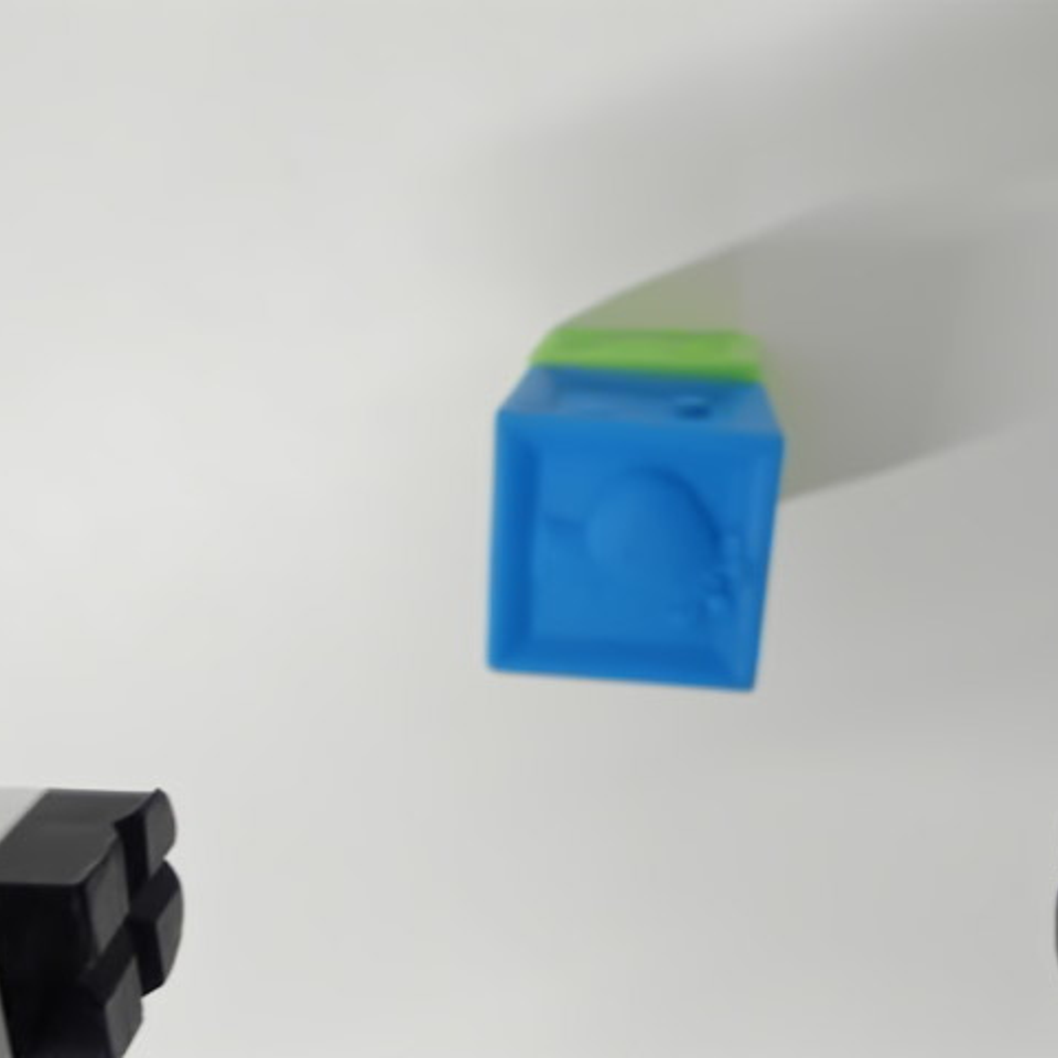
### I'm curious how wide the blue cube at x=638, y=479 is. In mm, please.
53 mm

